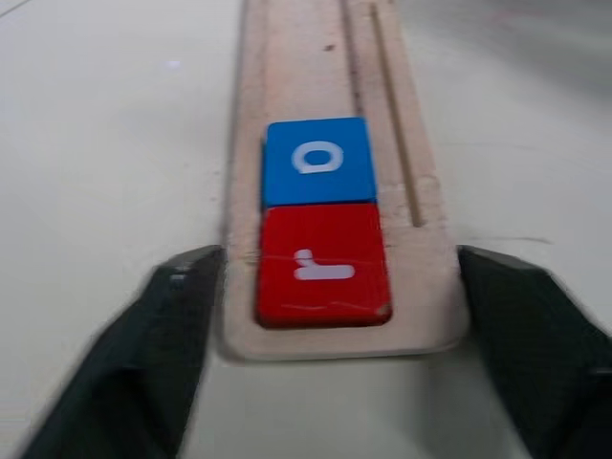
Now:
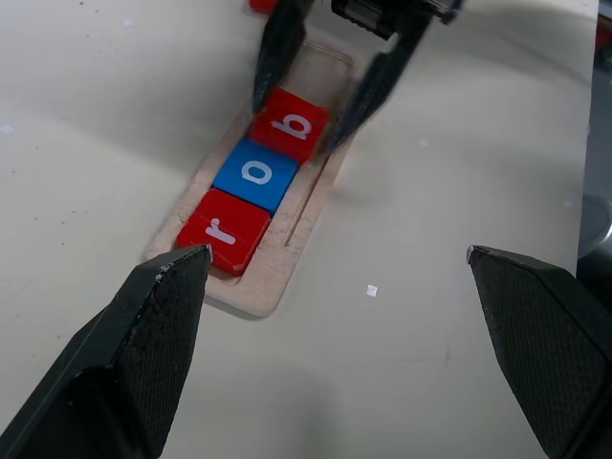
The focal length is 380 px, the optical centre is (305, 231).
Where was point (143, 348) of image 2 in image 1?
on the gripper
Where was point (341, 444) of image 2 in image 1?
out of view
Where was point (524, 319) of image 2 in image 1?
on the gripper
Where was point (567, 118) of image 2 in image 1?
out of view
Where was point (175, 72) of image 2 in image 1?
out of view
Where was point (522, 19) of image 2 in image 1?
out of view
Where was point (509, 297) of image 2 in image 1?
on the gripper
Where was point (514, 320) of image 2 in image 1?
on the gripper
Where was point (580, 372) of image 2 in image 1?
on the gripper
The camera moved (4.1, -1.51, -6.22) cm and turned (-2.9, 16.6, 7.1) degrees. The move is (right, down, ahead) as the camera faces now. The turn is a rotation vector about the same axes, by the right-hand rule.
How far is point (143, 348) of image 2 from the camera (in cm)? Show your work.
In image 1: it moves with the camera, so can't triangulate
Estimated depth ≈ 6.5 cm
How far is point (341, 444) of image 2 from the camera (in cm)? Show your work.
In image 1: out of view, so can't triangulate
Estimated depth ≈ 13.4 cm
